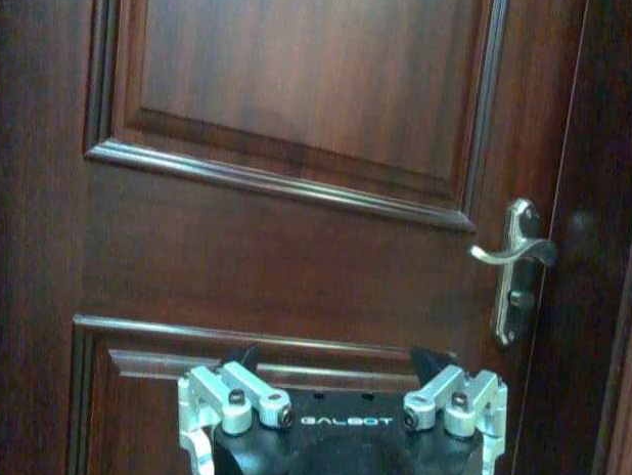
Find the real distance, not the image one, between the spot at pixel <617, 378> and the spot at pixel <561, 188>.
A) 11 inches B) 7 inches
Answer: B)
I want to know how far the spot at pixel <467, 341> is from the spot at pixel <132, 301>.
A) 27 inches B) 45 inches C) 17 inches
Answer: C)
In this image, which is closer: the spot at pixel <513, 152> or the spot at pixel <132, 301>?
A) the spot at pixel <513, 152> B) the spot at pixel <132, 301>
Answer: B)
camera to the spot at pixel <177, 228> longer than camera to the spot at pixel <467, 341>?
A) Yes B) No
Answer: B)
